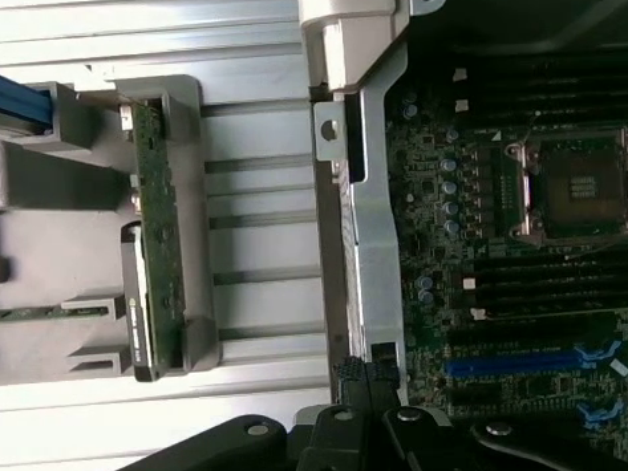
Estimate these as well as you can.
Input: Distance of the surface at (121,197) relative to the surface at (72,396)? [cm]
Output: 14.9 centimeters
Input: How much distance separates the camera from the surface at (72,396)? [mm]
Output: 385 millimeters
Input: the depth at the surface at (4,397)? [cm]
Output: 38.7 centimeters
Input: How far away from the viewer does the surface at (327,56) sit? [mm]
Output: 210 millimeters
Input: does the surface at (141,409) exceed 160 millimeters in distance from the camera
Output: yes
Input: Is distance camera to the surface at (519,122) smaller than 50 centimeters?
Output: yes
